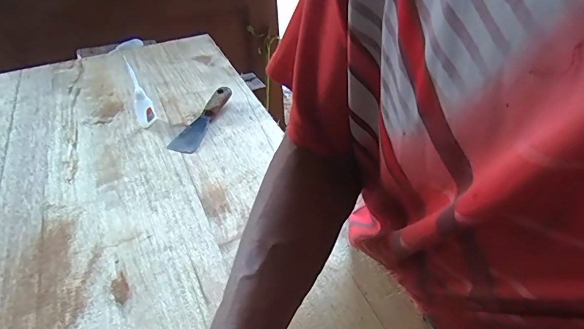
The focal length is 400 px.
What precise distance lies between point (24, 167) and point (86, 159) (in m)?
0.088

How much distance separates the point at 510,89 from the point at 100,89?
0.773m

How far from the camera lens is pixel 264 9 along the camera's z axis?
147.9 cm

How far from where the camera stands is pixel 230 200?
52.2 centimetres

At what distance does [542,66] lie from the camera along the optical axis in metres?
0.160

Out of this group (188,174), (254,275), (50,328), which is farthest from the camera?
(188,174)

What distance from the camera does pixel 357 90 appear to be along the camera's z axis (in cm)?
29.5

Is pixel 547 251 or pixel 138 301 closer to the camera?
pixel 547 251

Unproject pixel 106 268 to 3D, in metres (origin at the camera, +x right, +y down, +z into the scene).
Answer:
(-0.207, 0.116, 0.446)

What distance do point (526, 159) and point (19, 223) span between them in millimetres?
564

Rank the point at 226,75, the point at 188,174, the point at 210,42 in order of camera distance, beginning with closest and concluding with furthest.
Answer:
the point at 188,174 < the point at 226,75 < the point at 210,42

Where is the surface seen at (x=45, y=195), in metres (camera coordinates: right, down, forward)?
(-0.335, 0.042, 0.545)

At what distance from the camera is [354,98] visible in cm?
30.0

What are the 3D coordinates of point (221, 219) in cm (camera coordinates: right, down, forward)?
(-8.8, 6.9, 49.9)

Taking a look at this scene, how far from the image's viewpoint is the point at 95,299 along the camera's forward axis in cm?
41.8

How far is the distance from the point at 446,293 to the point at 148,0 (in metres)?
1.466

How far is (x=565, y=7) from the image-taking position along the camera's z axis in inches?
5.71

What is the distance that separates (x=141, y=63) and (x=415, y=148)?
2.516 ft

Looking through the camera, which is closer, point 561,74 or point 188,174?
point 561,74

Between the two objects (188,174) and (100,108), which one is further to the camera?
(100,108)

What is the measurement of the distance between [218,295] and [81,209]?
0.777ft

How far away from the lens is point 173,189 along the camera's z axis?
547mm

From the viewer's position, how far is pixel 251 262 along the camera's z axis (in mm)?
315
